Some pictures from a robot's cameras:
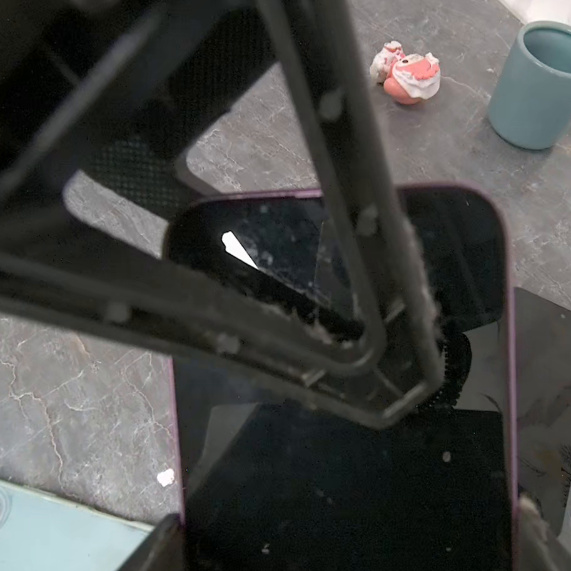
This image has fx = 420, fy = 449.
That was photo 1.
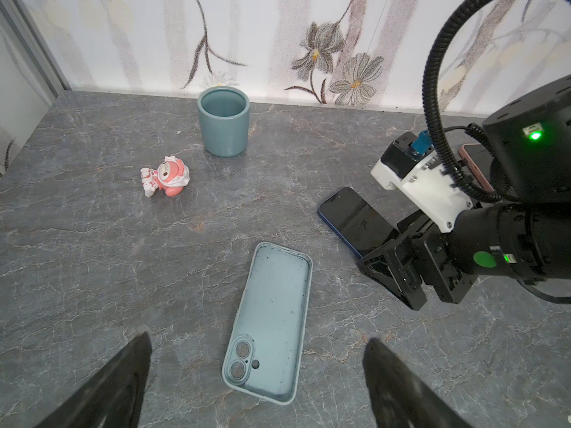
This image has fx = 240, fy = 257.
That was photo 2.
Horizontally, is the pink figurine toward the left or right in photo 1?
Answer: right
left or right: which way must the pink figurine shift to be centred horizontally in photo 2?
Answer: right
